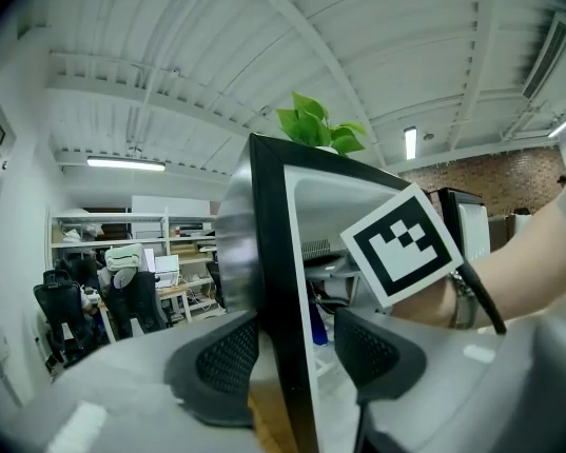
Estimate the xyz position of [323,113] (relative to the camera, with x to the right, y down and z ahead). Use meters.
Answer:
(0.075, -0.221, 0.266)

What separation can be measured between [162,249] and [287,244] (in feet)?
10.837

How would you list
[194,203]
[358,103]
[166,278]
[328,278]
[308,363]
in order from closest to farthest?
1. [308,363]
2. [328,278]
3. [358,103]
4. [166,278]
5. [194,203]

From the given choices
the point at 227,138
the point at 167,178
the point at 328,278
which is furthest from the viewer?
the point at 167,178

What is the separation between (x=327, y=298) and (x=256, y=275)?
3.36 inches

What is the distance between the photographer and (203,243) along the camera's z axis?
2.965 meters

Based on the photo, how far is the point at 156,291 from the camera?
1203mm

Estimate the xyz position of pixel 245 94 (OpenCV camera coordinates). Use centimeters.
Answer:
(-47.2, -158.4, 157.5)

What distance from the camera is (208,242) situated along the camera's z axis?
9.915ft

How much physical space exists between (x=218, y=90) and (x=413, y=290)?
2.275 metres

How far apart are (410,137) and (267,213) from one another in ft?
9.496

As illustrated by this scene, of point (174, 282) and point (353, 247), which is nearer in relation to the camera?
point (353, 247)

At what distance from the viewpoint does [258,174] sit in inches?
3.70

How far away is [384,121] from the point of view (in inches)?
78.23

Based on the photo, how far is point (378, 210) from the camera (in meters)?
0.098

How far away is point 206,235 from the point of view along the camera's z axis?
2.958m

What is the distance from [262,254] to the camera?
0.089 meters

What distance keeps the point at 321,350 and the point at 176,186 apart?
3878mm

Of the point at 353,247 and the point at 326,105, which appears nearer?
the point at 353,247

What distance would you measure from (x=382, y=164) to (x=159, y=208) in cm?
509.6

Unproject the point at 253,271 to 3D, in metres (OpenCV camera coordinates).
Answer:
(-0.020, 0.031, 0.106)

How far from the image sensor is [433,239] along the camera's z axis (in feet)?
0.250
